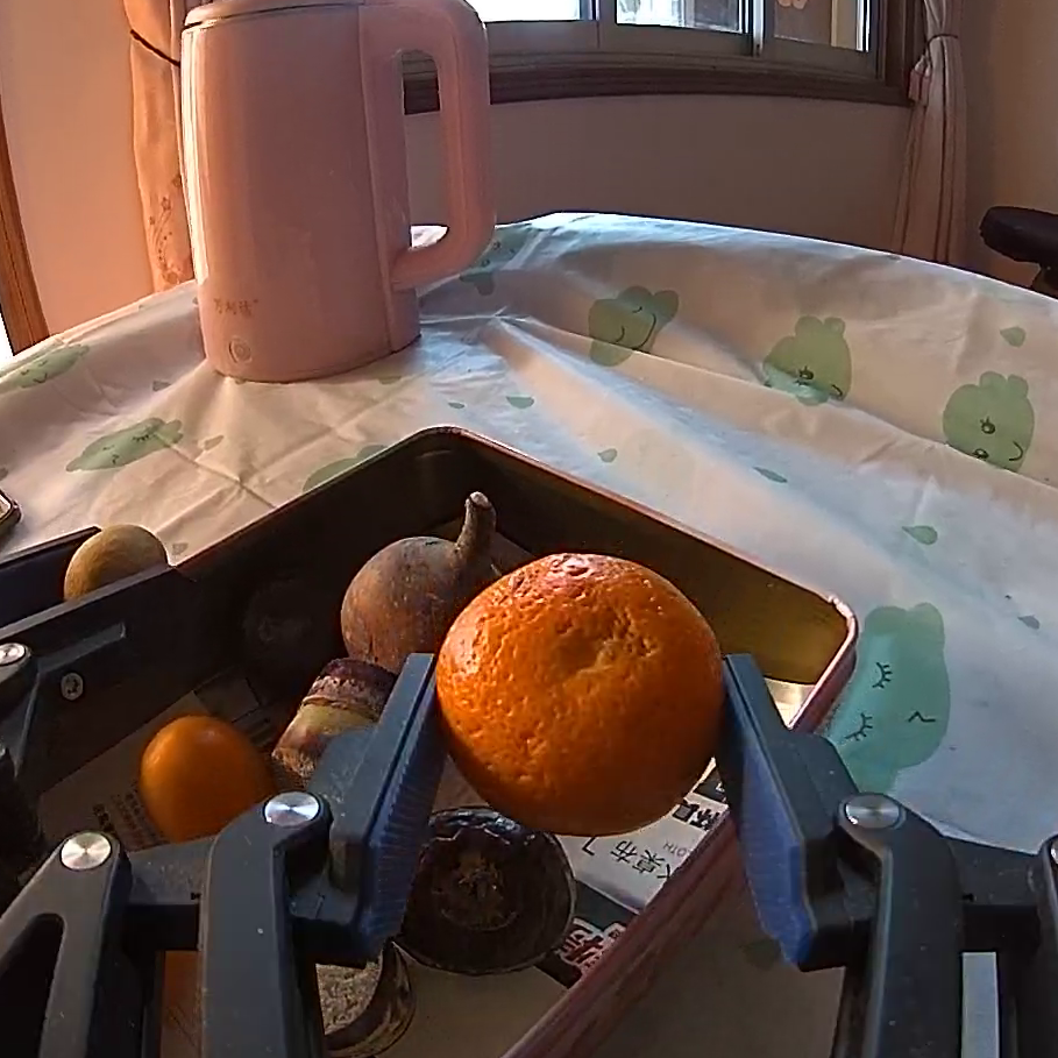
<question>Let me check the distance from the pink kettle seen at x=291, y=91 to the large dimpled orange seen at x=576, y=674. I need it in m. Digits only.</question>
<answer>0.329</answer>
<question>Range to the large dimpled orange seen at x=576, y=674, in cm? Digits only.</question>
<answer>9.6</answer>
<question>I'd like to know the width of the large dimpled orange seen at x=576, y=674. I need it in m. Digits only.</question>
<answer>0.042</answer>
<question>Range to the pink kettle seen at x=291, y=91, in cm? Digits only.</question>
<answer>29.5</answer>
